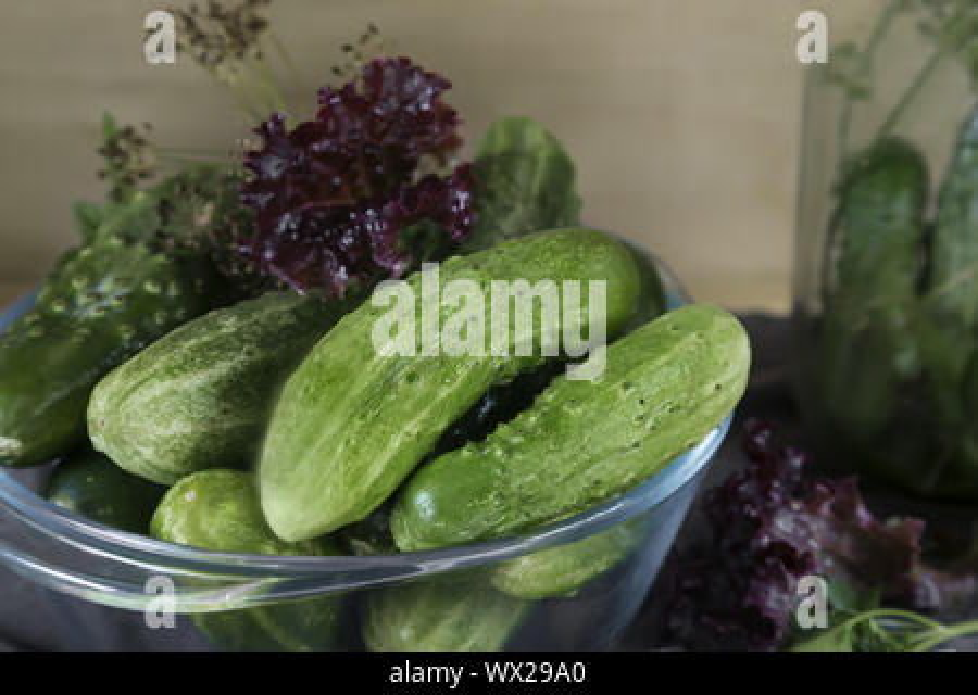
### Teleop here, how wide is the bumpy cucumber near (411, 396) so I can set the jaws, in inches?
It's about 1.4 in across.

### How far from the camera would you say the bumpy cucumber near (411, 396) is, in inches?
The camera is 17.3 in from the bumpy cucumber near (411, 396).

